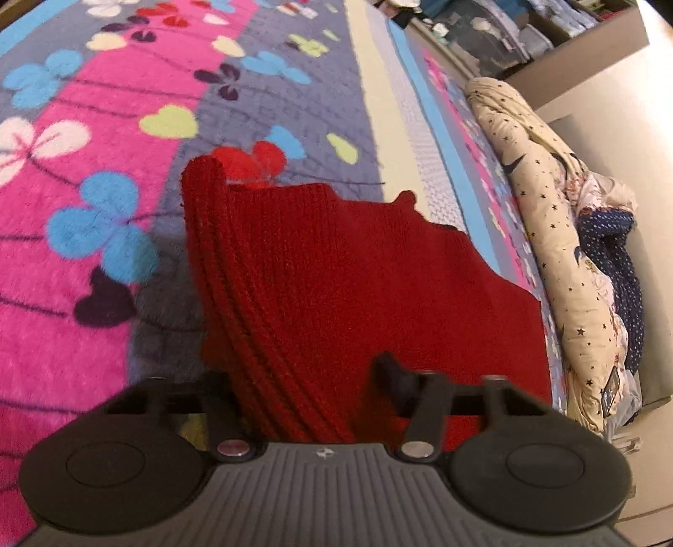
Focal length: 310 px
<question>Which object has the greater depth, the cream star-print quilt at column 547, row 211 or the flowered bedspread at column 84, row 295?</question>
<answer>The cream star-print quilt.</answer>
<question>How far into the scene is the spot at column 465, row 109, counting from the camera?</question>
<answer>Approximately 40.9 inches.</answer>
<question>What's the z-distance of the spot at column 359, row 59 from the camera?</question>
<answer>Approximately 18.7 inches.</answer>
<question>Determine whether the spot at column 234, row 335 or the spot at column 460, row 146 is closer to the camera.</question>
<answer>The spot at column 234, row 335.</answer>
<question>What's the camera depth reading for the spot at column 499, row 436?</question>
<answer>Approximately 2.4 inches.</answer>
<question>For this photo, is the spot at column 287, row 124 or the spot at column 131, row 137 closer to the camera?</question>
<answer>The spot at column 131, row 137.</answer>
